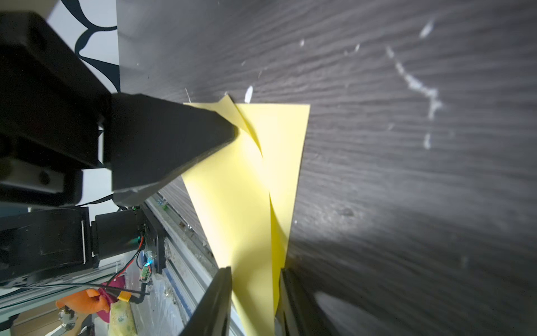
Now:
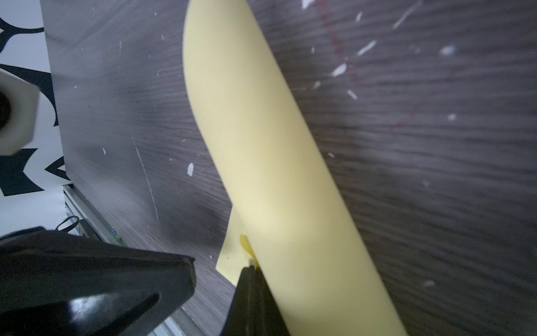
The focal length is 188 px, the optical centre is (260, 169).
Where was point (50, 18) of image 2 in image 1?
[122, 9]
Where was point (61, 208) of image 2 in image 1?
hidden
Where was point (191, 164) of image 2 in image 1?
[249, 86]
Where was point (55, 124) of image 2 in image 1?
hidden
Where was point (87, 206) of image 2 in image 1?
hidden
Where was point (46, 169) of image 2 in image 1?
hidden
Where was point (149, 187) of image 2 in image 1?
hidden
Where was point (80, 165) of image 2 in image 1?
hidden
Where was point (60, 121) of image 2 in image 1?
hidden
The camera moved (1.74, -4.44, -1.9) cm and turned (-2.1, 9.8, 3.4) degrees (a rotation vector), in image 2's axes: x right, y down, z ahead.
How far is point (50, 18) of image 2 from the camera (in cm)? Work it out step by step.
Match in image 1: (122, 9)
Lens distortion: small, but non-square pixels can throw off triangulation
Depth ~ 33.5 cm
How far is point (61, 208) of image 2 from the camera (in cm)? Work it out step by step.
Match in image 1: hidden, so can't triangulate
Depth ~ 48.7 cm
